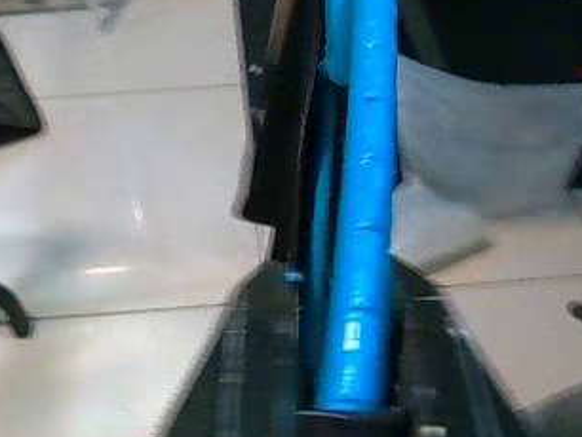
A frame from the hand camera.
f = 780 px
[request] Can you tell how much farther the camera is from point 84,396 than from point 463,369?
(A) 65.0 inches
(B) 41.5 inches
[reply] (B) 41.5 inches
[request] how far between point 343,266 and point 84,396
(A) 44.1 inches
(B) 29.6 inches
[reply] (A) 44.1 inches
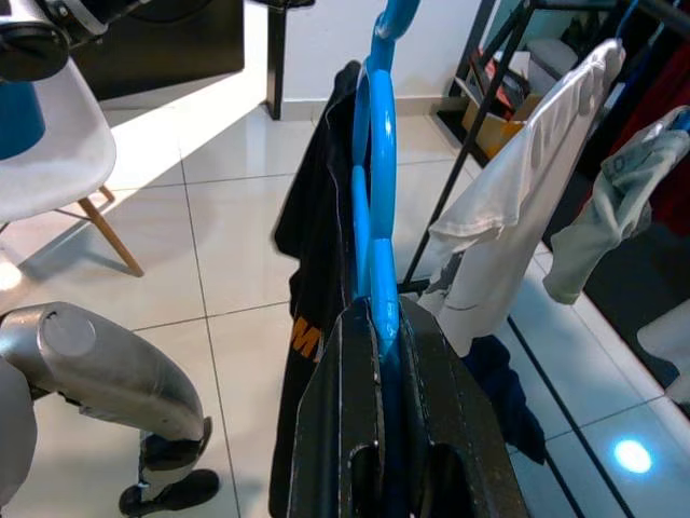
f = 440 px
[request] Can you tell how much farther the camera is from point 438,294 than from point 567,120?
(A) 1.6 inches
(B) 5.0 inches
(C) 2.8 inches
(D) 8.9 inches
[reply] (D) 8.9 inches
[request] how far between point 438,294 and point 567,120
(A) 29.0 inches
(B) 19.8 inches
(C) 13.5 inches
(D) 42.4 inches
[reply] (C) 13.5 inches
